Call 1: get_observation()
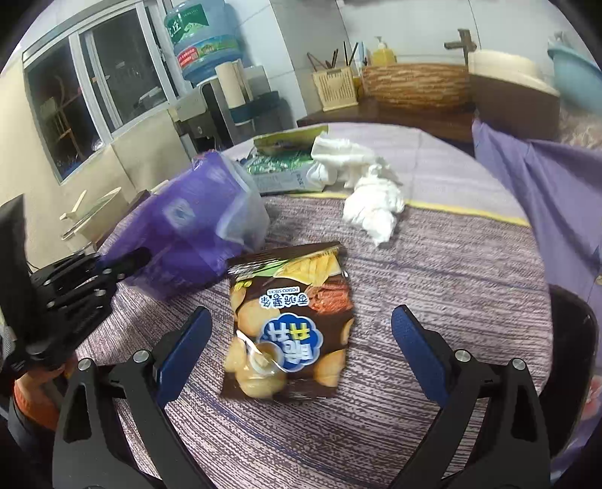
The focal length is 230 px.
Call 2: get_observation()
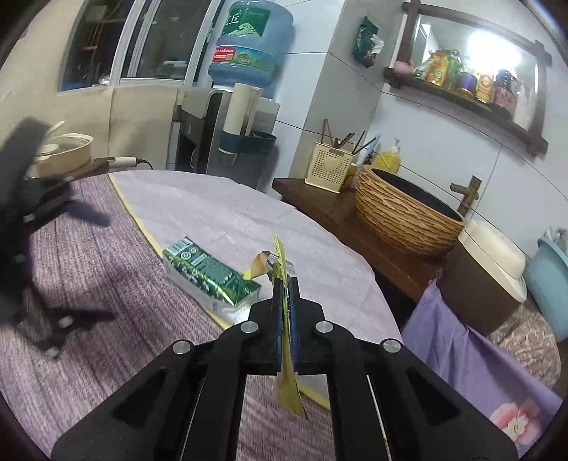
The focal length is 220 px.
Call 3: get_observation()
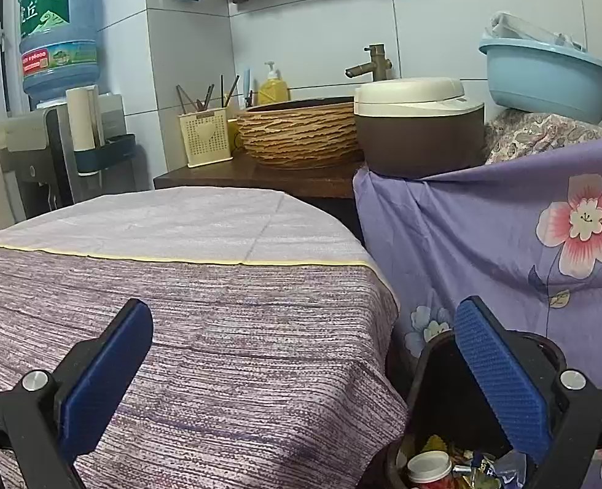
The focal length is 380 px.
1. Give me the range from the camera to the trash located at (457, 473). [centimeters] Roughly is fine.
Approximately 44 centimeters
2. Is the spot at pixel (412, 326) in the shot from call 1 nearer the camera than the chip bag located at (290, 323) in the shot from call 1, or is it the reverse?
The spot at pixel (412, 326) in the shot from call 1
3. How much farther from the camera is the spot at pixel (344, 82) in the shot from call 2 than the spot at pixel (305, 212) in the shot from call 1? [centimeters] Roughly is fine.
38 centimeters
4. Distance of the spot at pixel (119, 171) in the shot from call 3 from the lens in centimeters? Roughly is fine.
Approximately 99 centimeters
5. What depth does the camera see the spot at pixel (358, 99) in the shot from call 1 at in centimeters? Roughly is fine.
Approximately 74 centimeters
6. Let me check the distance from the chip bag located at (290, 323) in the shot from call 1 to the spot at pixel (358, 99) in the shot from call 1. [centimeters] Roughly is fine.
Approximately 87 centimeters
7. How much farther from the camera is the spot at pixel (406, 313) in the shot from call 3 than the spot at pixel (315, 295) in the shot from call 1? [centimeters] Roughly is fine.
57 centimeters
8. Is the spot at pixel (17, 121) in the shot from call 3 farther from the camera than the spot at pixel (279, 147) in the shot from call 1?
Yes
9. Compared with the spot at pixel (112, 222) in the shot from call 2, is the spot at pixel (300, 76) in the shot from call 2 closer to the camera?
No
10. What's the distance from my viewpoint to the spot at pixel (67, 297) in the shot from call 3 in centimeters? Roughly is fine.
Approximately 40 centimeters
